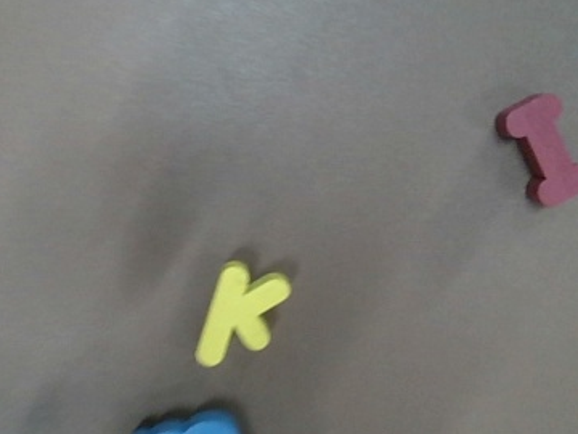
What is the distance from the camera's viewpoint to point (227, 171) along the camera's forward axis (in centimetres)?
19.6

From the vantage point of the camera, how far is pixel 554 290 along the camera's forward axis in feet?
0.70

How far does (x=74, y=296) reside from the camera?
19.7cm

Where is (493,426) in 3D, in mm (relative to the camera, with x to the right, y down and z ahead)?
(69, 71, 218)

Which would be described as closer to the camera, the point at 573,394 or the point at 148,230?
the point at 148,230

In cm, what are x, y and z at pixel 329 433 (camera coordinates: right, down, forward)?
(1.3, 7.3, 21.3)

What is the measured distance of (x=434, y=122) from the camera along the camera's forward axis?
7.89 inches

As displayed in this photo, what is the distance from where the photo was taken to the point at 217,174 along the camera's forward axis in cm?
19.6

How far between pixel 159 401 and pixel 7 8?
0.14 m

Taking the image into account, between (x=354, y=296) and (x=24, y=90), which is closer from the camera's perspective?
(x=24, y=90)

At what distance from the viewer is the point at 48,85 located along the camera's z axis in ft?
0.61

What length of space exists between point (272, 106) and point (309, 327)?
72 mm

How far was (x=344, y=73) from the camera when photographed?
19.5 centimetres

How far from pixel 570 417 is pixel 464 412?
0.119ft

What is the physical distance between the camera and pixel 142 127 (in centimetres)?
19.1

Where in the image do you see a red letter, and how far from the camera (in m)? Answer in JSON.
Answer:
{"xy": [545, 150], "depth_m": 0.198}

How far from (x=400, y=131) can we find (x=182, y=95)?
6.9cm
